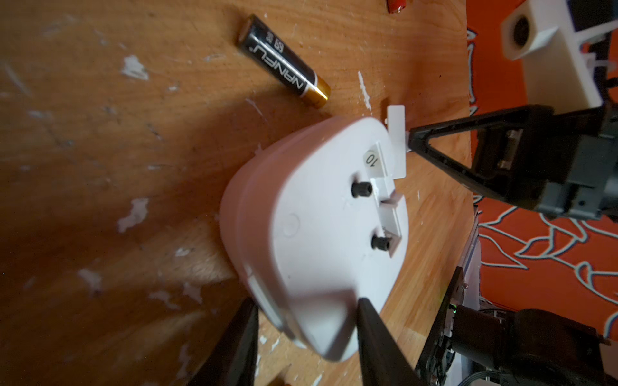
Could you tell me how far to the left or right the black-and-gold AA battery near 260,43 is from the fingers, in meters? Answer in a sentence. The side offset from the fingertips to the black-and-gold AA battery near 260,43 works out to 0.021 meters left.
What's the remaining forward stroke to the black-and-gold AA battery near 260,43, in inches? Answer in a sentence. In the gripper's forward direction, the gap from the tips to the black-and-gold AA battery near 260,43 measures 1.6 inches.
